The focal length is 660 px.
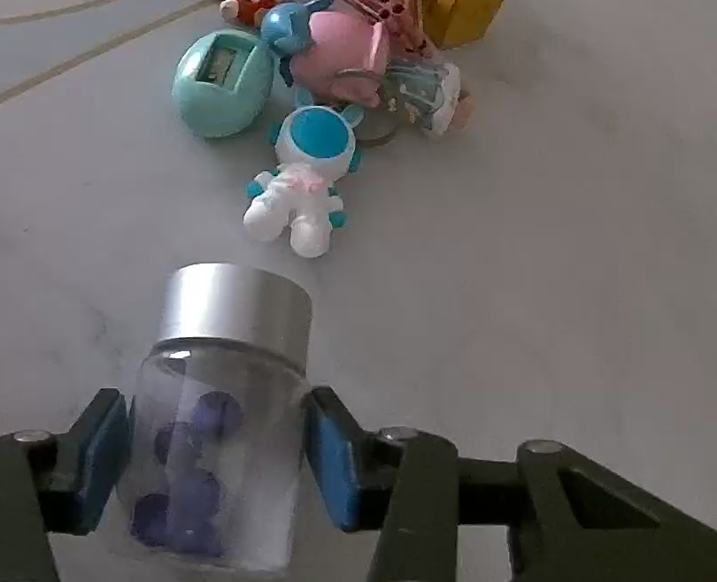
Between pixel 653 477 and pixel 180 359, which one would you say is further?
pixel 653 477

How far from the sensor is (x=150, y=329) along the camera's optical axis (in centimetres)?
17.7

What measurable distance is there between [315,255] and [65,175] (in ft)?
0.263

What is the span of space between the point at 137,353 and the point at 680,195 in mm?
234

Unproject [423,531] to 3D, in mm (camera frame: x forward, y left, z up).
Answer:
(80, -9, -30)

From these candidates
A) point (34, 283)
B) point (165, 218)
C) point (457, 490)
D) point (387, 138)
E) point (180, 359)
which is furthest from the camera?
point (387, 138)

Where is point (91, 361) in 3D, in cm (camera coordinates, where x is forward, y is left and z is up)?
(16.8, 7.1, -2.0)

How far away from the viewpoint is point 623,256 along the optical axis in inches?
9.57

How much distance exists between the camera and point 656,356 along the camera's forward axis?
22.9 centimetres

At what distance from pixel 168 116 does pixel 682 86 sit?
0.261 metres

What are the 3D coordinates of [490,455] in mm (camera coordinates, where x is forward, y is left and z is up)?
(193, -41, -49)

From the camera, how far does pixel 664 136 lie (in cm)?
28.4

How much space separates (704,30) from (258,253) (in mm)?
324

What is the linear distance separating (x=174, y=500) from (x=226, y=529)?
0.037ft

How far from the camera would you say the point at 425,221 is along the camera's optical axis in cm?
21.9

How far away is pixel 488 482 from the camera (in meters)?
0.099

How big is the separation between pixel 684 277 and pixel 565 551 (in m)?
0.212

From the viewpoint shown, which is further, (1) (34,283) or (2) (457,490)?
(1) (34,283)

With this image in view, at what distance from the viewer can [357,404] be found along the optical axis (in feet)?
0.613

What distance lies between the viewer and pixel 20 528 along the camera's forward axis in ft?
0.229

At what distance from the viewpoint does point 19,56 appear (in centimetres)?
19.8

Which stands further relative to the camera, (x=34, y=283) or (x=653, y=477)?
(x=653, y=477)

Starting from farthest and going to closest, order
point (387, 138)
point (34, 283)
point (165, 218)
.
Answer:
point (387, 138)
point (165, 218)
point (34, 283)
